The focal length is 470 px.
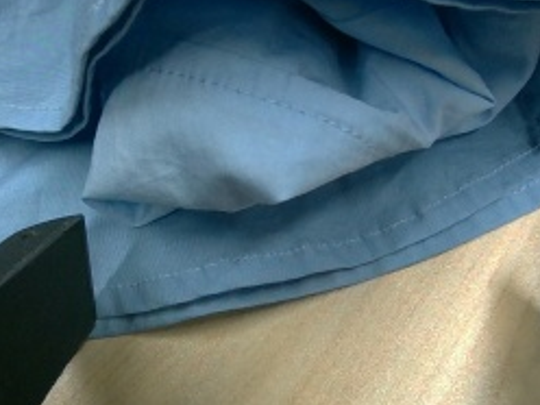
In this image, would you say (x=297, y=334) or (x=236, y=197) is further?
(x=297, y=334)

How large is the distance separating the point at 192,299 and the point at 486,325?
0.060m

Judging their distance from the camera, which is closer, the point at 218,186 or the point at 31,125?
the point at 218,186

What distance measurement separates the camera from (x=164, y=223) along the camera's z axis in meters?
0.102

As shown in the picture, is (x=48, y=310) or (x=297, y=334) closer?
(x=48, y=310)

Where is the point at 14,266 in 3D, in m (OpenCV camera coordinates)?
(-0.033, 0.008, 0.061)

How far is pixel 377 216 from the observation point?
0.340 ft

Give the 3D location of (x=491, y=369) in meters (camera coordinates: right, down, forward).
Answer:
(0.043, 0.032, 0.091)

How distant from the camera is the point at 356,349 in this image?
93mm

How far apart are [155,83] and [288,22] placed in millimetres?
24

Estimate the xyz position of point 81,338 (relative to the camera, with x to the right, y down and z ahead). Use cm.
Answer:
(-3.0, 2.2, 7.6)

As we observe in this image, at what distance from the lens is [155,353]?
3.68 inches

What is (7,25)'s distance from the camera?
11.5cm

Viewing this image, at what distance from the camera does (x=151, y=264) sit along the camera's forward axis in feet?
0.328

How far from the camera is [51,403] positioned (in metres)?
0.089

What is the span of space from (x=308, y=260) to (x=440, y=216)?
3.1cm

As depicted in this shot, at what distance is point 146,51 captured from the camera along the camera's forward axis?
0.074 meters

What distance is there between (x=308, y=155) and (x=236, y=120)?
0.013 metres

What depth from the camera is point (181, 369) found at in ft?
0.302
